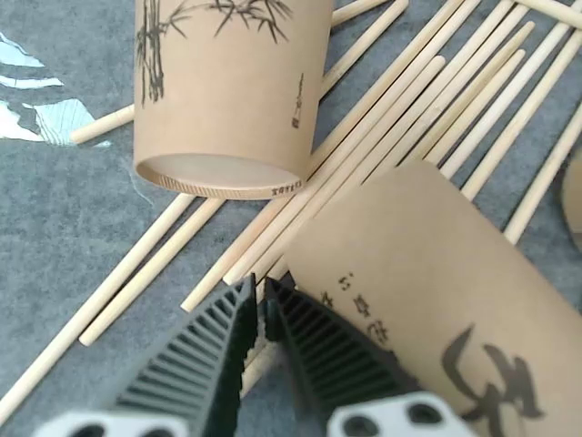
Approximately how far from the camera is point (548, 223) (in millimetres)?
146

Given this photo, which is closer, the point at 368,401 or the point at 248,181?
the point at 368,401

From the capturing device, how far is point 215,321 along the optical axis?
105 millimetres

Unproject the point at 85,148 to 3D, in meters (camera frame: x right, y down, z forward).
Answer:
(-0.069, -0.023, 0.145)

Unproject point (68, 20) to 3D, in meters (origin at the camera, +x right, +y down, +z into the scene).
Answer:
(-0.080, -0.072, 0.153)

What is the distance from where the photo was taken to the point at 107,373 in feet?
0.439

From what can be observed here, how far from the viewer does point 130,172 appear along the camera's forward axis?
0.145m

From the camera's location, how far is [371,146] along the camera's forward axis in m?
0.141

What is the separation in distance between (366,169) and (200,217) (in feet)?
0.193

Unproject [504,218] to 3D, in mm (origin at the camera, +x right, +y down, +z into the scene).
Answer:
(77, 1, 144)

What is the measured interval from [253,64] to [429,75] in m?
0.086

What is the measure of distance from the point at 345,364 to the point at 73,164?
0.113 meters

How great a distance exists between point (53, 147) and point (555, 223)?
7.00 inches

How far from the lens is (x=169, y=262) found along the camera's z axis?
0.139 m

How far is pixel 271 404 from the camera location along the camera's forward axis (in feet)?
0.433

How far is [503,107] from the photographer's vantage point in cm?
14.6

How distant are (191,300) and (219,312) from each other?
32mm

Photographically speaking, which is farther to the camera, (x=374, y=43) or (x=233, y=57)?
(x=374, y=43)

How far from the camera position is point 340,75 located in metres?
0.152

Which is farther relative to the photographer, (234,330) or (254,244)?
(254,244)

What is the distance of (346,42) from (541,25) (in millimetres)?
73
